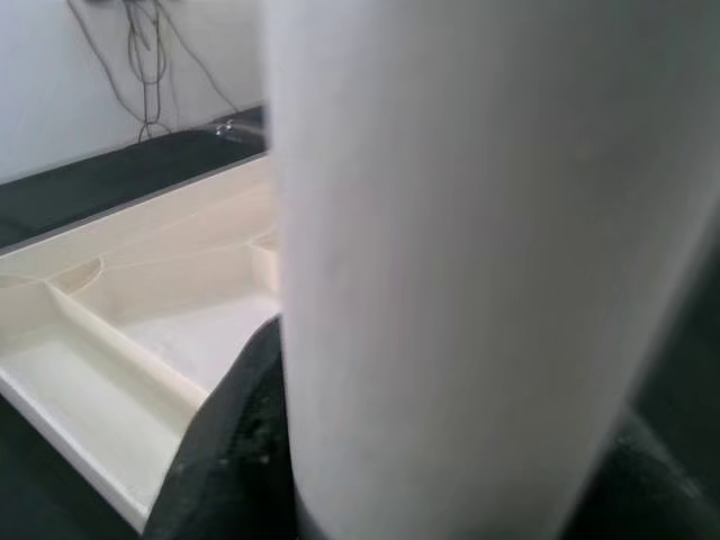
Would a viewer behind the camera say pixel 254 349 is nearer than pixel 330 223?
No

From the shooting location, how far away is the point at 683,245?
6.1cm

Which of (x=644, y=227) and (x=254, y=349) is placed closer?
(x=644, y=227)

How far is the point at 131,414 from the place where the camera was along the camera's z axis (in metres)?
0.23

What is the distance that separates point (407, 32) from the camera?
4.1 centimetres

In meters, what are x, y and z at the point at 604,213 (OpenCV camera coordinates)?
(0.026, -0.006, 0.048)

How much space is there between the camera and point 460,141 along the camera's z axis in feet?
0.14

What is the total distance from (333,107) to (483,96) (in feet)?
0.05

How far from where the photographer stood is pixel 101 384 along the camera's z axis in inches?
9.77

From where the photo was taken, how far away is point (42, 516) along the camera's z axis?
0.21 metres

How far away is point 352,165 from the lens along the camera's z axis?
48mm

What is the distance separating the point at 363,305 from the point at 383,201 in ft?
0.04

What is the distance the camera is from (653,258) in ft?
0.18

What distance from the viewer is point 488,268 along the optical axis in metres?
0.05

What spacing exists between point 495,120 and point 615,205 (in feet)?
0.06

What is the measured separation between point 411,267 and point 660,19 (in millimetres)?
32

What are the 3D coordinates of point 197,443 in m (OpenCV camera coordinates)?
(-0.022, 0.024, 0.063)

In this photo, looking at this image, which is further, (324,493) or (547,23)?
(324,493)

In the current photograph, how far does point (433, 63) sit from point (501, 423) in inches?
1.71

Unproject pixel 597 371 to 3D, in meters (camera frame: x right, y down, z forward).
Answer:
(0.032, 0.014, 0.060)
